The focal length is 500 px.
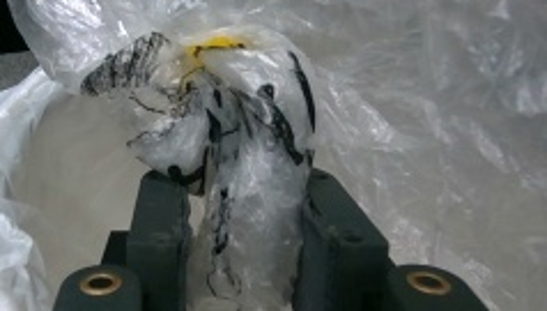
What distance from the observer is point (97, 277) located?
70 millimetres

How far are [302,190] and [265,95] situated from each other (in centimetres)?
1.8

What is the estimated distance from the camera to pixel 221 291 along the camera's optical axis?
9.3cm

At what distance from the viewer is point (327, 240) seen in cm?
8.1

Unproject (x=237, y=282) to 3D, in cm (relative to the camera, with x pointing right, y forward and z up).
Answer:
(-0.7, 9.2, -2.3)

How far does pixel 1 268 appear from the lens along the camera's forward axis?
0.384ft

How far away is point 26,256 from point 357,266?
0.298 ft

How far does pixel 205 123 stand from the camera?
0.09 m

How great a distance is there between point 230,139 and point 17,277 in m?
0.07

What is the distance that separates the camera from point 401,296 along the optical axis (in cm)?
7.3

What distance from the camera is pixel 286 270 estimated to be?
0.09 metres

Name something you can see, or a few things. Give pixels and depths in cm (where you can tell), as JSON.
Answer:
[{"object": "translucent bin liner", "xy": [497, 111]}, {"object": "crumpled plastic wrapper", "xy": [226, 137], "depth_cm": 9.2}]

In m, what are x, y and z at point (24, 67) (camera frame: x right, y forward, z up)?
(-0.687, 1.296, 0.244)

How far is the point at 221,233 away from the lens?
90 millimetres
